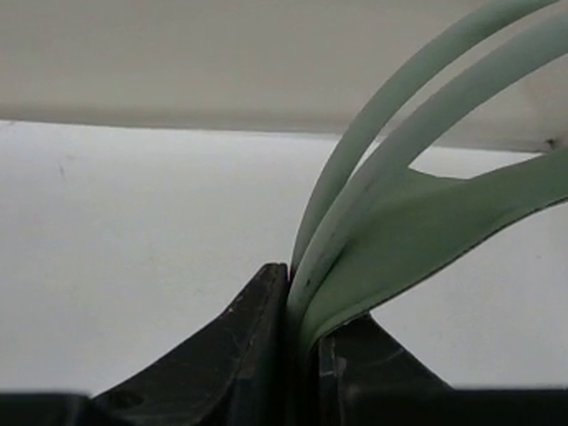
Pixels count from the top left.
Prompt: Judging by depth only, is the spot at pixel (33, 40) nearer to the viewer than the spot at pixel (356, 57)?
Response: Yes.

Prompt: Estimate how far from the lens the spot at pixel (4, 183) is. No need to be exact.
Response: 68 centimetres.

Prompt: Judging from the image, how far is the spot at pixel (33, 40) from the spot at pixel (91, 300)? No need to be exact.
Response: 26 centimetres.

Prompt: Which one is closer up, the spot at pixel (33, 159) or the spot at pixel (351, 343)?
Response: The spot at pixel (351, 343).

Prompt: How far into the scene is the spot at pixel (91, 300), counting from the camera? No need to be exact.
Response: 65 centimetres.

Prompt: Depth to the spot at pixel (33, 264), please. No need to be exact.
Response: 65 centimetres.

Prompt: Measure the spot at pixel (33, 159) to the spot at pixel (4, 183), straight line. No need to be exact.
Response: 4 centimetres.

